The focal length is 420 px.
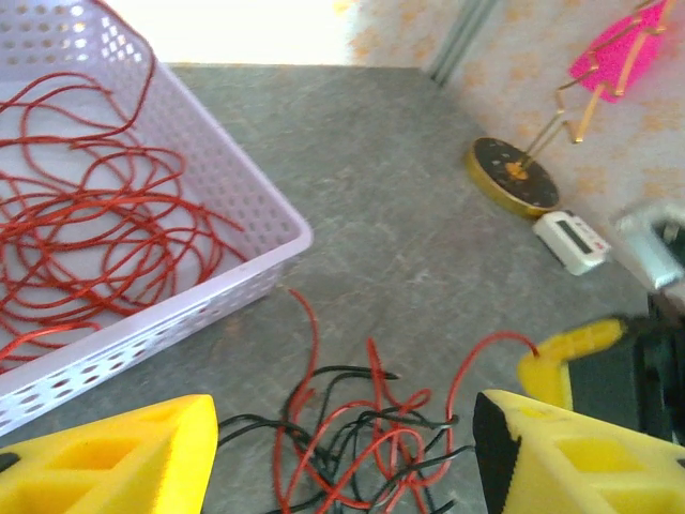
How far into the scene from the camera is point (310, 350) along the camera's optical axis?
1.109 feet

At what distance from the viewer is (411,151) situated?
1.917ft

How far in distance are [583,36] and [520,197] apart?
0.913 ft

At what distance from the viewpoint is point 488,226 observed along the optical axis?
54.1 cm

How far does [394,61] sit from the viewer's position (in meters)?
0.734

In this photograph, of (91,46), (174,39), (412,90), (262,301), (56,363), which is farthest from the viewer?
(412,90)

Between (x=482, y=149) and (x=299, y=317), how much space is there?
0.423 m

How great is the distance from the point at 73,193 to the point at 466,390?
36.9cm

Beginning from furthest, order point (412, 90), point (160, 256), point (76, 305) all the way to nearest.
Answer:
1. point (412, 90)
2. point (160, 256)
3. point (76, 305)

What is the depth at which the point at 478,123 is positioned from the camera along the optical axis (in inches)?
28.41

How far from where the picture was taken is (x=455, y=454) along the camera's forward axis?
12.63 inches

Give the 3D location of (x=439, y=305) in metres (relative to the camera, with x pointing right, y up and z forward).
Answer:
(0.102, -0.048, 0.421)

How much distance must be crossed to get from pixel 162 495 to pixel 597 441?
0.241 ft

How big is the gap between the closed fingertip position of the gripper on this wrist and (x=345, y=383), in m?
0.246

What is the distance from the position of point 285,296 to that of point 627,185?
0.567 m

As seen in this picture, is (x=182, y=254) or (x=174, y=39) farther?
(x=174, y=39)

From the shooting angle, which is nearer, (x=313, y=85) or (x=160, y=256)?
(x=160, y=256)

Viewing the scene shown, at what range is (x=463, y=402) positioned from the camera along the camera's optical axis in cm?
36.1

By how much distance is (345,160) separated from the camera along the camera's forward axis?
515 millimetres

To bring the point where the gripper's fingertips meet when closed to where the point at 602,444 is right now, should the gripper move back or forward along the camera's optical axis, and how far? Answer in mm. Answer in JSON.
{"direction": "back", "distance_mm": 24}

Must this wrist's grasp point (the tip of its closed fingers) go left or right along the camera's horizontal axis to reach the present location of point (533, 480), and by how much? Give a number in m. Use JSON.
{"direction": "right", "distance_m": 0.029}

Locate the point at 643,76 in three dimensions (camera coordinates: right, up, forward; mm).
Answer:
(425, 252, 579)

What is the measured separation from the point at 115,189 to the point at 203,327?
14.9 centimetres

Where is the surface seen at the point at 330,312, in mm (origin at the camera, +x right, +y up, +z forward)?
(-6, -47, 368)

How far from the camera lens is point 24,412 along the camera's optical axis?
22.4 cm

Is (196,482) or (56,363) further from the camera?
(56,363)

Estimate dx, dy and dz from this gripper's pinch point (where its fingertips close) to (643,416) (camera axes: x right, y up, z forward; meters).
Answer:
(0.157, -0.047, 0.122)
